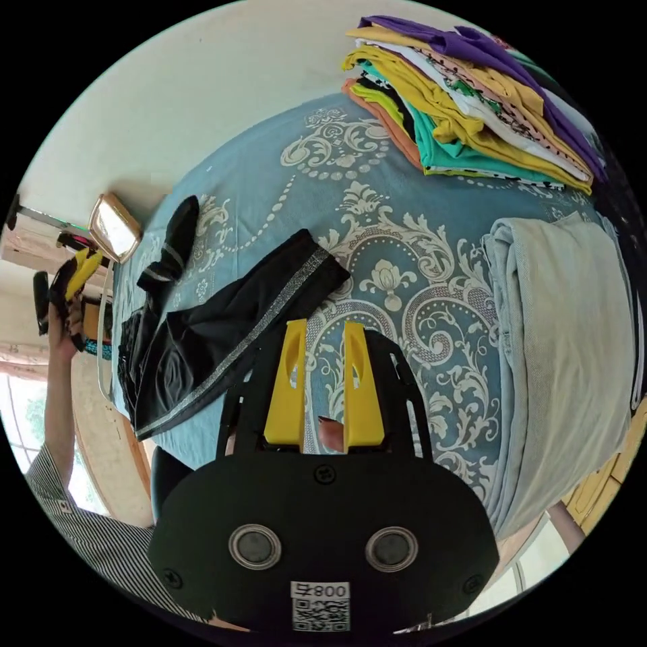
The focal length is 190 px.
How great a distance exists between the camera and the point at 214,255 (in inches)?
11.80

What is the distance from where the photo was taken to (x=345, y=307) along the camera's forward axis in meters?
0.203

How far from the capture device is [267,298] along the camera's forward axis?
9.16 inches

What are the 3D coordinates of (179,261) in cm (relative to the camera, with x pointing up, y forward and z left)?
(15.0, 32.2, 31.9)

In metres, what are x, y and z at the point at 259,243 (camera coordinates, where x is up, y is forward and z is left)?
(0.131, 0.259, 0.101)

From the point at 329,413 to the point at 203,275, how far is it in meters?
0.324

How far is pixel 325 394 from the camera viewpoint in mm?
199

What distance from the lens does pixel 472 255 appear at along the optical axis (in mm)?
159

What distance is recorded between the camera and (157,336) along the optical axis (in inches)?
12.59

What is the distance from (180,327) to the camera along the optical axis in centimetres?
29.0

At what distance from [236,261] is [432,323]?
290mm

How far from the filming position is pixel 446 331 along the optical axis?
0.540 feet

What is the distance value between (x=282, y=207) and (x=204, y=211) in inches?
9.83

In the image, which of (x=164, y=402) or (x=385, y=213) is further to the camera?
(x=164, y=402)

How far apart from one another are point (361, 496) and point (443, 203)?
0.890ft

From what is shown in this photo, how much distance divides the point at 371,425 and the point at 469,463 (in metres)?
0.186

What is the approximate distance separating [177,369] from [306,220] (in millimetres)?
345

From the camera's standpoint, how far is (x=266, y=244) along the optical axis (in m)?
0.254

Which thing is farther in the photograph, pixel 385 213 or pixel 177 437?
pixel 177 437

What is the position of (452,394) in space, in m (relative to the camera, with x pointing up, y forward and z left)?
(-0.063, 0.155, -0.124)

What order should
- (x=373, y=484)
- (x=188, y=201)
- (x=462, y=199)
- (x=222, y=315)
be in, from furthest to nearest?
(x=188, y=201)
(x=222, y=315)
(x=462, y=199)
(x=373, y=484)

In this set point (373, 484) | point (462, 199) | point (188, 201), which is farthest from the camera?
point (188, 201)
